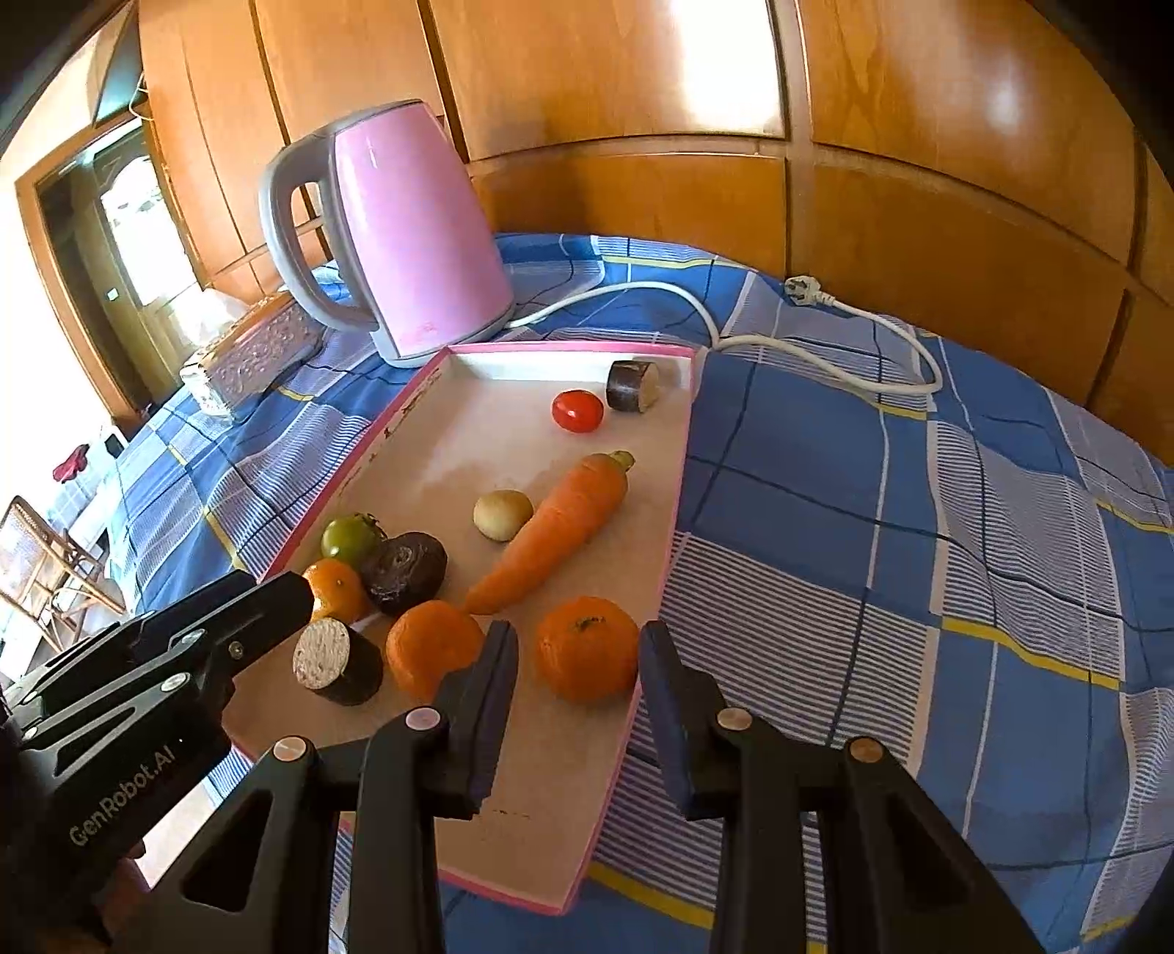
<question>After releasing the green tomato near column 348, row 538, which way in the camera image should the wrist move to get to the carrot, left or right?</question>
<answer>right</answer>
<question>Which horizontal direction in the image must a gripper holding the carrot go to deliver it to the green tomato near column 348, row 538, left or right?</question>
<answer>left</answer>
